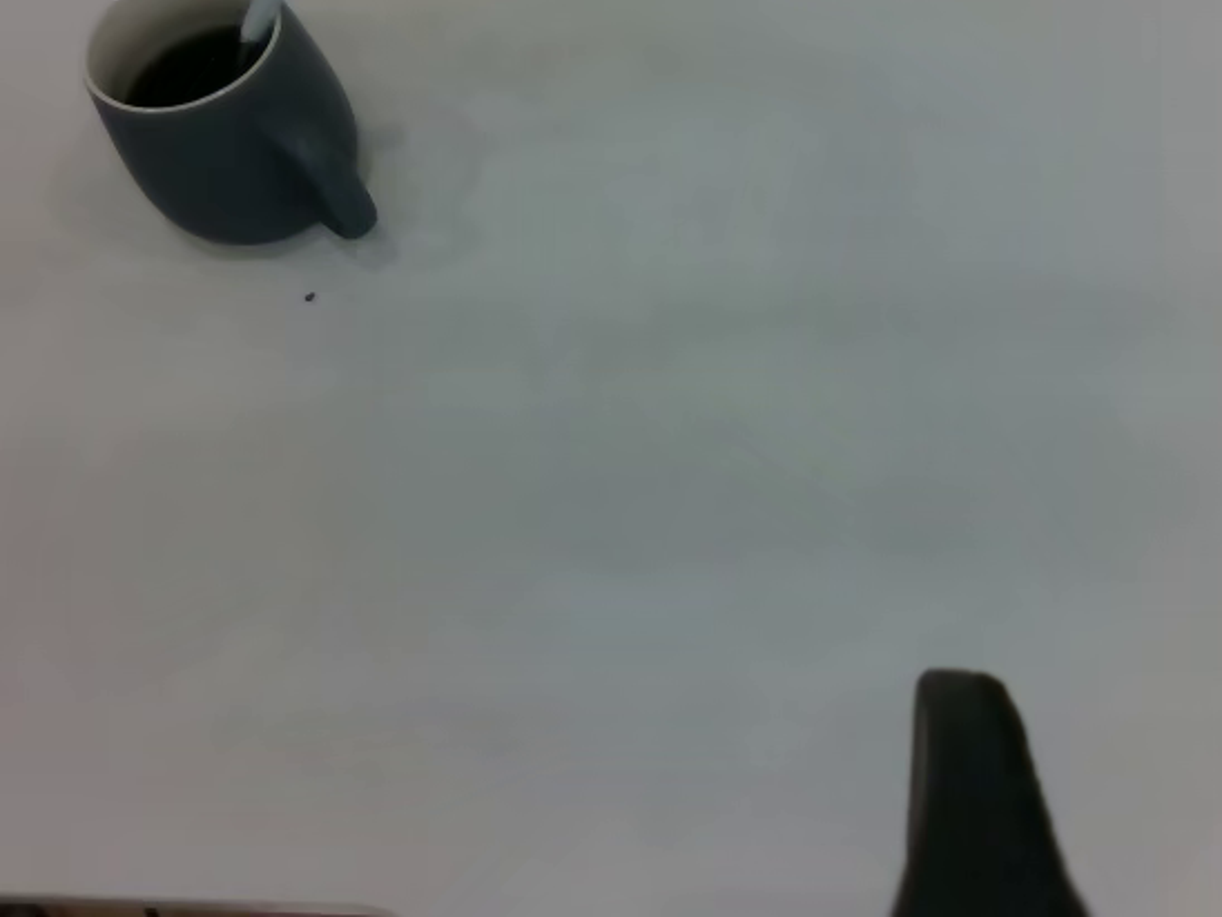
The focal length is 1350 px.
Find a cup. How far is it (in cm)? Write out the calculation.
Pixel: (226, 159)
Edge pixels: (129, 170), (330, 69)
Span in pixels = √((330 - 129)² + (170 - 69)²) = 225 px
Real span ≈ 9.3 cm
Distance from the camera = focal length × real span / span in pixels = 1350 × 9.3 / 225 = 55.8 cm
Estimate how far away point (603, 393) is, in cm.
55.3
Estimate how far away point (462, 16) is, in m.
0.66
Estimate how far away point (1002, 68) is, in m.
0.62
